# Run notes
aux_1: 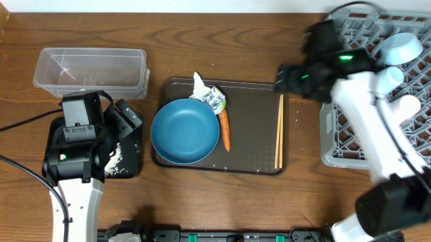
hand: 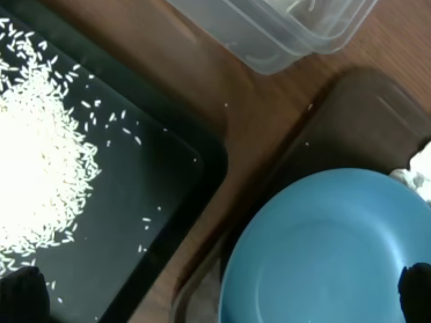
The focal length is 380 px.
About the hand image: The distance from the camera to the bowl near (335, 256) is 0.32 meters.
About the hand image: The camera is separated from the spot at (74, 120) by 0.28 meters.
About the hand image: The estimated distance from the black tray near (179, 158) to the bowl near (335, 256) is 0.16 meters.
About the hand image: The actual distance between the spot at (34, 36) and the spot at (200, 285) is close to 0.22 meters.
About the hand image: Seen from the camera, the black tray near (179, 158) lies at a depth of 0.30 meters.
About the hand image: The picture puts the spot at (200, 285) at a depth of 0.29 meters.
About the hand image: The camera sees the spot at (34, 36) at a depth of 0.28 meters.
